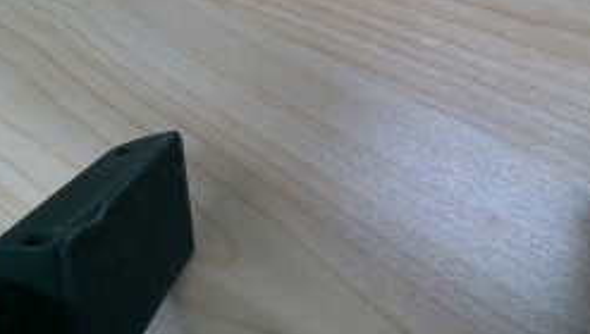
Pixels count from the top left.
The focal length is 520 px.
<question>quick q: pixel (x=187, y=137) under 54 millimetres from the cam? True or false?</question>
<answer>False</answer>
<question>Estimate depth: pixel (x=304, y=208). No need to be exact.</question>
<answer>106 millimetres</answer>
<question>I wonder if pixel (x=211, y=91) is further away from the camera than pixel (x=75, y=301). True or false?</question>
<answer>True</answer>
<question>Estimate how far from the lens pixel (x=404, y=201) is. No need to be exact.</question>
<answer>104 millimetres</answer>
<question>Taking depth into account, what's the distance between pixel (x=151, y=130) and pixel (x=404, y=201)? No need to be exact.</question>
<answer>57 millimetres</answer>
